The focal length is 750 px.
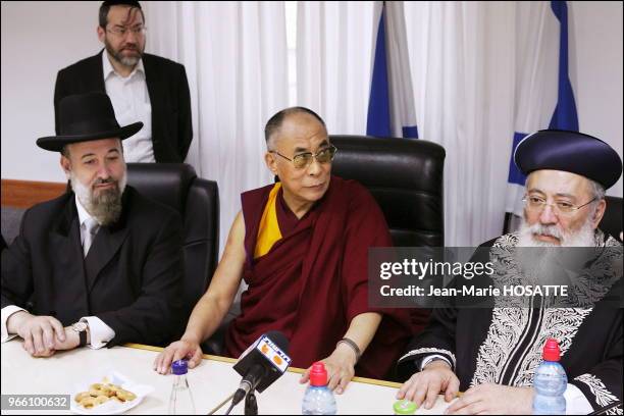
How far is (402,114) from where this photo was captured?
3738 millimetres

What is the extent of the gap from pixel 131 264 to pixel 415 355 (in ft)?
3.02

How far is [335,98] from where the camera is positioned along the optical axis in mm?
3938

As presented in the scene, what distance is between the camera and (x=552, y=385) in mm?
1599

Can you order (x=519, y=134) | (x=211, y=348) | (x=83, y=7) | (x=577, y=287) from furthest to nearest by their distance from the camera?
1. (x=83, y=7)
2. (x=519, y=134)
3. (x=211, y=348)
4. (x=577, y=287)

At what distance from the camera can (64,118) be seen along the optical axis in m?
2.35

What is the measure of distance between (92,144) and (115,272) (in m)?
0.40

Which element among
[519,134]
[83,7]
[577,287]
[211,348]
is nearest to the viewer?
[577,287]

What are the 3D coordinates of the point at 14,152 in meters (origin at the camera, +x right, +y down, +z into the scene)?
(-1.99, -0.37, 5.04)

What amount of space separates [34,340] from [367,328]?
3.08 feet

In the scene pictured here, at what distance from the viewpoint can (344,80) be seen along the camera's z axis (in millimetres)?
3916

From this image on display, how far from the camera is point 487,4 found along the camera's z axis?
3746 mm

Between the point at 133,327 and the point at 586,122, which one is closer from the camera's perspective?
the point at 133,327

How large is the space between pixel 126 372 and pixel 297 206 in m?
0.89

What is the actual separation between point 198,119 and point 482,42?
1.57 m

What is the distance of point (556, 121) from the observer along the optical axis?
12.0ft

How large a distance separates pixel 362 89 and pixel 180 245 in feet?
5.81

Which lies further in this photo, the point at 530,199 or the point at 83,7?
the point at 83,7

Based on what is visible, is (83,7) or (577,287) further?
(83,7)

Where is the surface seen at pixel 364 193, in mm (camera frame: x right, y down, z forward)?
(179, -50, 2568)

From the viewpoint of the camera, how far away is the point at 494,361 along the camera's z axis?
80.4 inches

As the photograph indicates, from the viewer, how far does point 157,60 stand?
11.8 ft

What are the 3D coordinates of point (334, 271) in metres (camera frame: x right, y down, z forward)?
(0.07, 0.21, 2.46)
